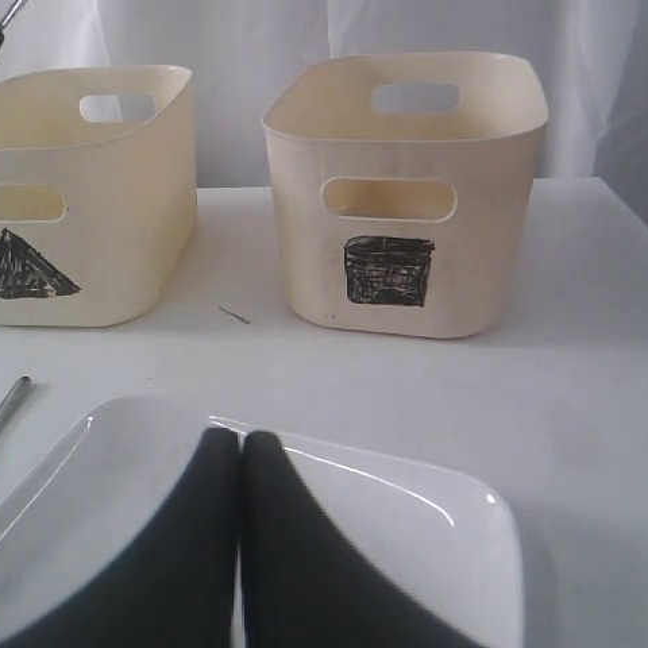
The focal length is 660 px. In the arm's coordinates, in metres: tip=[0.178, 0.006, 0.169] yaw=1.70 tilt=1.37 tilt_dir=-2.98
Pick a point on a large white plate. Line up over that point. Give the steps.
Large white plate: pixel (389, 542)
Where the gripper would land: below the image
Error right in the image: about 0.050 m
Error up in the image: about 0.113 m
Image right, in the arm's axes = (cos(yaw), sin(yaw)) = (cos(1.70), sin(1.70)) = (-0.129, 0.992)
Image up, in the arm's axes = (-sin(yaw), cos(yaw)) = (-0.992, -0.129)
Move = error right * image right + error up * image up = 0.050 * (-0.129, 0.992) + 0.113 * (-0.992, -0.129) = (-0.119, 0.035) m
New position = tip + move = (0.178, 0.006) + (-0.119, 0.035) = (0.059, 0.041) m
Length of the move = sqrt((-0.119)^2 + 0.035^2) = 0.124 m
Lined up to begin with (within 0.02 m)? 0.124 >= 0.02, so no
